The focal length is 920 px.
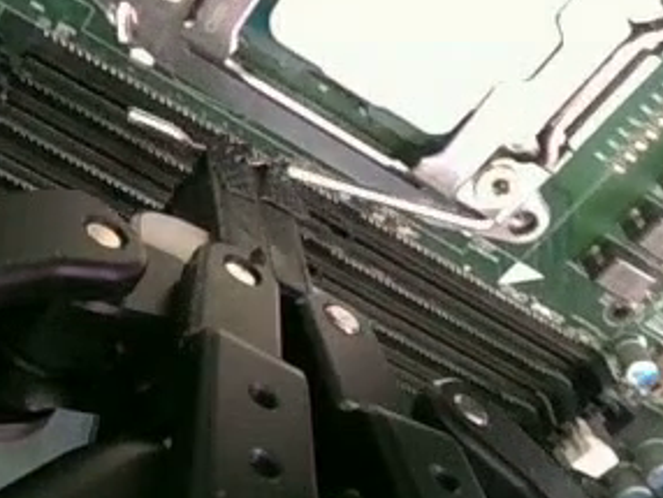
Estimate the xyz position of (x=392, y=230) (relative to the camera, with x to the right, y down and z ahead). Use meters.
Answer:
(0.011, -0.004, 0.185)

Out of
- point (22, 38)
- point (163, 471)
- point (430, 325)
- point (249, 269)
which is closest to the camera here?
point (163, 471)

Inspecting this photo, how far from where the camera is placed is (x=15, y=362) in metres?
0.102

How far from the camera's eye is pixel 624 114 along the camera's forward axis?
175mm

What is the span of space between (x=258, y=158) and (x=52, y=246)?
0.076m

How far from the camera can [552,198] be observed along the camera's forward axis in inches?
7.22

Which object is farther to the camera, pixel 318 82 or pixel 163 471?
pixel 318 82

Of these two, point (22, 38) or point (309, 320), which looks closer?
point (309, 320)

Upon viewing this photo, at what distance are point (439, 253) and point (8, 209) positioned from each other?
4.13 inches

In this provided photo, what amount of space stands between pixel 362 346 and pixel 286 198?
3.8 centimetres

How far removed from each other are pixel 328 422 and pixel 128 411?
0.077ft

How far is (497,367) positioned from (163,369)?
0.113 m

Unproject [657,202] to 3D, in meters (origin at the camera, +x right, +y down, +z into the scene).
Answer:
(0.060, -0.009, 0.185)

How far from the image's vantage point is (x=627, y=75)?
0.165m

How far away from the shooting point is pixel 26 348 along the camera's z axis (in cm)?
10.1

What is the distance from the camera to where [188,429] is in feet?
0.276

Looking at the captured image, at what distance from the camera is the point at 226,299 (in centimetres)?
11.1

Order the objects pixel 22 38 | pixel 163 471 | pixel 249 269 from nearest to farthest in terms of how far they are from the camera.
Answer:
pixel 163 471 → pixel 249 269 → pixel 22 38

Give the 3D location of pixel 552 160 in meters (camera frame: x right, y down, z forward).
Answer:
(0.039, -0.016, 0.173)

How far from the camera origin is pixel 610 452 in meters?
0.197

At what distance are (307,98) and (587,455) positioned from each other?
0.302ft

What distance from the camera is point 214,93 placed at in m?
0.163
